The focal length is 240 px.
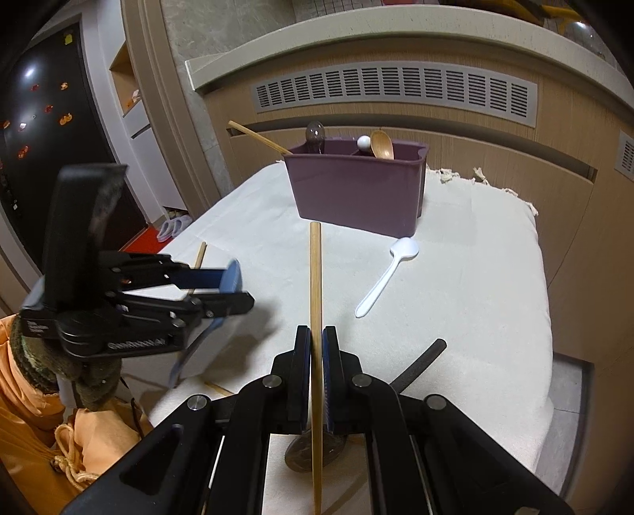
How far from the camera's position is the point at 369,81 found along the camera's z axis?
0.332m

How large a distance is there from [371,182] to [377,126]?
0.229 metres

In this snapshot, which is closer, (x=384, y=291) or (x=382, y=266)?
(x=384, y=291)

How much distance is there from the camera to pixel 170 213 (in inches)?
67.03

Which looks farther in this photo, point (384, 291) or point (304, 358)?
point (384, 291)

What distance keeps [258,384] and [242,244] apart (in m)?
0.299

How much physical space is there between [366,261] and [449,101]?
1.022 feet

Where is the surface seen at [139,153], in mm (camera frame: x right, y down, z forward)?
(-1341, -880, 1336)

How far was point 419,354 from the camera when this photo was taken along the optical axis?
19.1 centimetres

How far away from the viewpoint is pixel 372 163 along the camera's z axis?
248mm

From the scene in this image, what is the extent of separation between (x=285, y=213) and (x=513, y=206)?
39.4 centimetres

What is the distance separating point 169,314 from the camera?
12.8 centimetres

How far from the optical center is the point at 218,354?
0.224m

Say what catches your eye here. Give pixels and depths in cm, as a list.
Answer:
- purple caddy (357, 194): 29.0 cm
- dark spoon (420, 365): 18.2 cm

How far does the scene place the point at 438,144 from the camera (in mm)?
355

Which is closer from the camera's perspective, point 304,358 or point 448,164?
point 304,358

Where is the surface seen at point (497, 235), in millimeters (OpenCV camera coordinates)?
(254, -48, 271)

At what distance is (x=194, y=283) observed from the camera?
0.189 m
